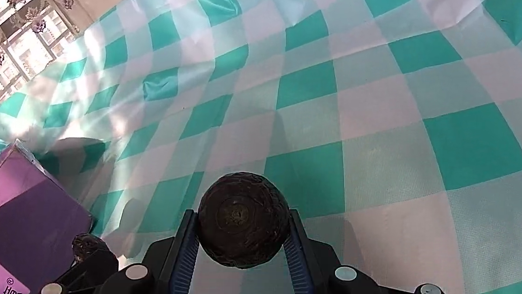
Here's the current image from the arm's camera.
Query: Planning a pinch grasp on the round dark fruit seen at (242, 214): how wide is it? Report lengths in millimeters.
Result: 37 millimeters
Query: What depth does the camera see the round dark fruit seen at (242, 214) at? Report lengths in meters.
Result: 0.109 meters
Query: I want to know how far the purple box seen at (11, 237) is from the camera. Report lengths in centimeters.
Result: 18.9 centimeters
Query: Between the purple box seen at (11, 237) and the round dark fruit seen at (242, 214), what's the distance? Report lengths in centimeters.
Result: 23.1 centimeters
